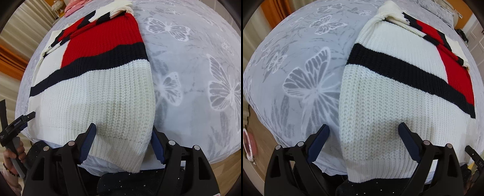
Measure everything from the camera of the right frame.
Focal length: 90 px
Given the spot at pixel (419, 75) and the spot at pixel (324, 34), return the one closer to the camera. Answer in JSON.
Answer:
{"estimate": "spot at pixel (419, 75)"}
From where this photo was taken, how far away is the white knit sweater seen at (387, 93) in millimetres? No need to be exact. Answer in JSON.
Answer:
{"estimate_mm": 120}
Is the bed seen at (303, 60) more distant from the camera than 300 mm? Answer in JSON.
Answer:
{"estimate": false}
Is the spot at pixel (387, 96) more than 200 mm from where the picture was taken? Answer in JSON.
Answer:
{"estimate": false}
